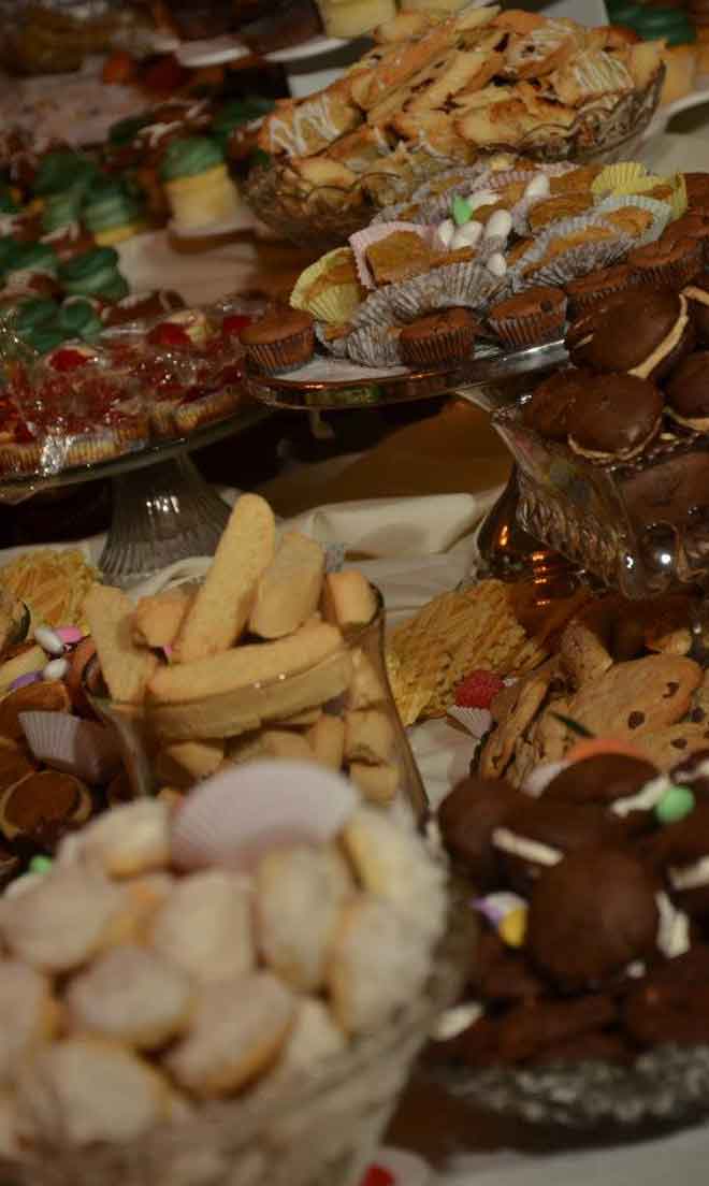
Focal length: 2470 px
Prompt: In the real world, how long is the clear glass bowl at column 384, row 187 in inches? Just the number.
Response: 10.4

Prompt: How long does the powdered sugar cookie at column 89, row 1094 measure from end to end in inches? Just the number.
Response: 1.7

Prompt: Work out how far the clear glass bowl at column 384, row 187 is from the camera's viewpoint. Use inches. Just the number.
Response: 61.6

